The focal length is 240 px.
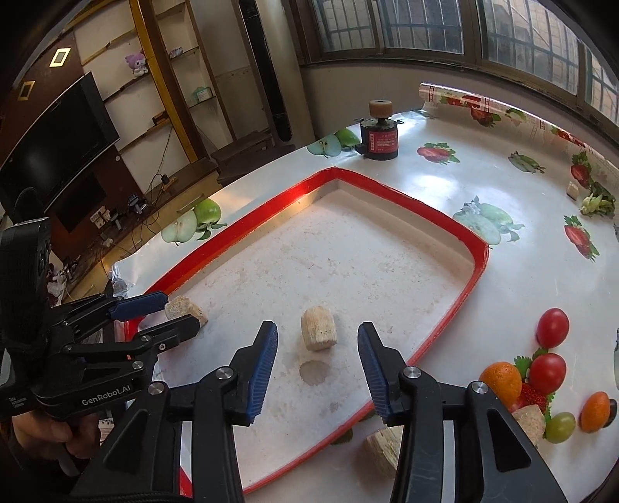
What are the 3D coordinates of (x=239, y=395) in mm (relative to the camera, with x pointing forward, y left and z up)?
(70, 26, -44)

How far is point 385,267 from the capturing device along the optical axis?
0.662 feet

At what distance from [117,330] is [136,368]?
0.498 feet

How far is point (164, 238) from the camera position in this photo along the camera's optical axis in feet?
0.919

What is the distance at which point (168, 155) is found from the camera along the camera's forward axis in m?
1.549

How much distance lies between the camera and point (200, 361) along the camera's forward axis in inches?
6.91

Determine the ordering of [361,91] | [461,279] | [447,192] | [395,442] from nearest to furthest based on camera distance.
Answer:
[395,442] < [461,279] < [447,192] < [361,91]

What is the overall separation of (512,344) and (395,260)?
5.12 inches

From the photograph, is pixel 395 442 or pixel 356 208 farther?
pixel 356 208

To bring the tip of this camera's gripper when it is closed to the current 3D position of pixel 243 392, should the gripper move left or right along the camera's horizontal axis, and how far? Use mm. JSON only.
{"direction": "left", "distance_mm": 26}

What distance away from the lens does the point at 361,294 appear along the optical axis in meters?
0.190

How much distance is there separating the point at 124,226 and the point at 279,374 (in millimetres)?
1835

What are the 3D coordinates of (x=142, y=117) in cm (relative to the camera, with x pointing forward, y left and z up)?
(120.5, 135.0, 115.7)

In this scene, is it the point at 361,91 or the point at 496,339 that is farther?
the point at 361,91

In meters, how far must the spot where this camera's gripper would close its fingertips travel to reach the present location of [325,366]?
0.046

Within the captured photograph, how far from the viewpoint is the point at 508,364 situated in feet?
0.351

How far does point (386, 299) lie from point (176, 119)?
2.021 meters

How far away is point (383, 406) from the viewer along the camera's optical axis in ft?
0.229

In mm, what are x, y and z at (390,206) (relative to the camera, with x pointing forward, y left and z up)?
(238, -79, 63)

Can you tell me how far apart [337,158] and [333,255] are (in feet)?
0.674

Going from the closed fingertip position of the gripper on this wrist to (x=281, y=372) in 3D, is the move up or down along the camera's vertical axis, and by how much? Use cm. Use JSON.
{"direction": "down", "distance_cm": 4.1}

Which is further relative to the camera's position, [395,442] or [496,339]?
[496,339]

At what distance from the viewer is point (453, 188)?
25.9cm

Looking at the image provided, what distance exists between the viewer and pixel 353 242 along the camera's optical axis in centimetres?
22.8

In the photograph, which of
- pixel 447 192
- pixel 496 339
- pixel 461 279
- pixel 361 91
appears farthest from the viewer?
pixel 361 91

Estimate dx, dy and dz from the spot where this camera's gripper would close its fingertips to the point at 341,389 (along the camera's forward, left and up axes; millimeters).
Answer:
(17, -17, -47)

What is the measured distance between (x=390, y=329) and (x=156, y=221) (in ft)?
5.700
